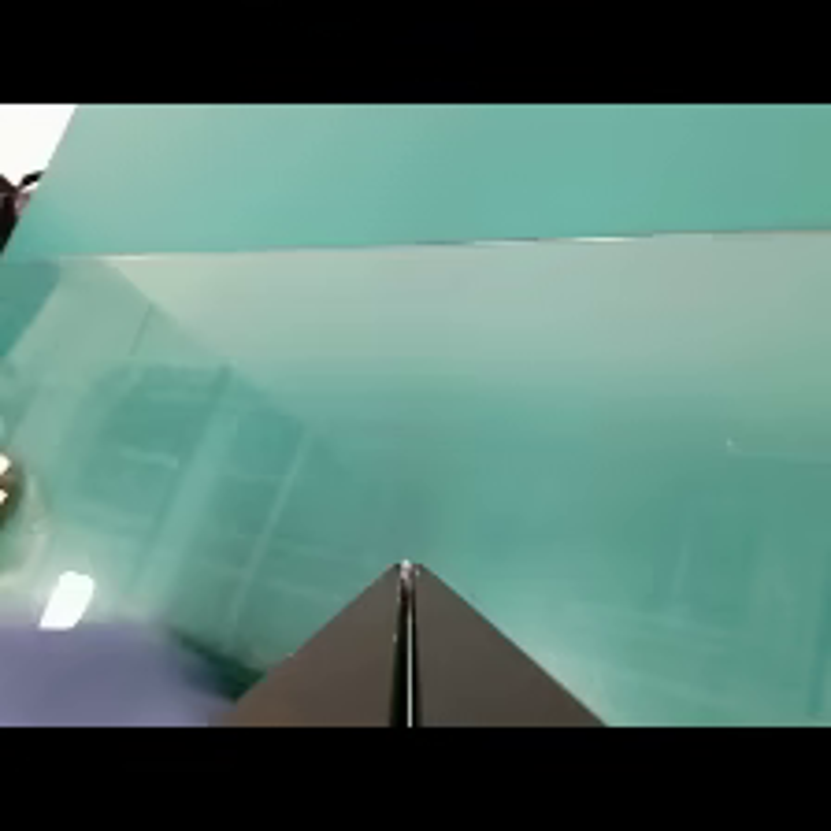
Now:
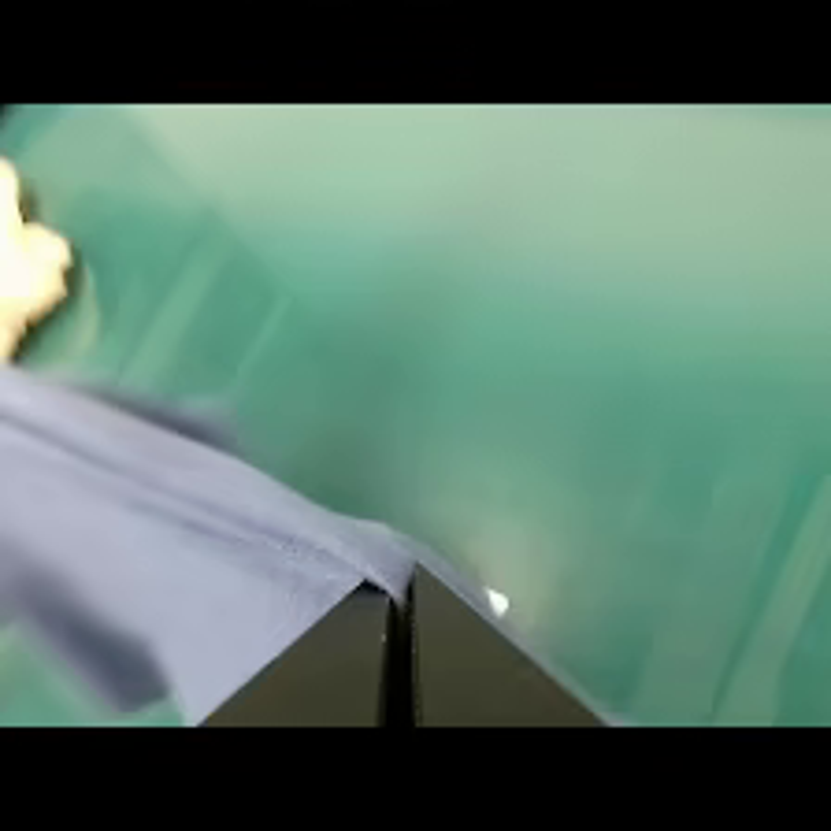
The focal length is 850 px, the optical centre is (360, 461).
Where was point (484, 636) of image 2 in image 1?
on the gripper
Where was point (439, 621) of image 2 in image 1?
on the gripper
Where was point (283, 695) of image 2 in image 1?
on the gripper
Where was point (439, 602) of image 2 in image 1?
on the gripper
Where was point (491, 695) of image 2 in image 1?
on the gripper
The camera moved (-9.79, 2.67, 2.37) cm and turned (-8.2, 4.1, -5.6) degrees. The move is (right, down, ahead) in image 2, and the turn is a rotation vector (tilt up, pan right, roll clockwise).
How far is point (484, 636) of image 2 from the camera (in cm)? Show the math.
In image 1: it moves with the camera, so can't triangulate
Depth ≈ 13.1 cm
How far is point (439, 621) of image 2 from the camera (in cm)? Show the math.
In image 1: it moves with the camera, so can't triangulate
Depth ≈ 13.8 cm
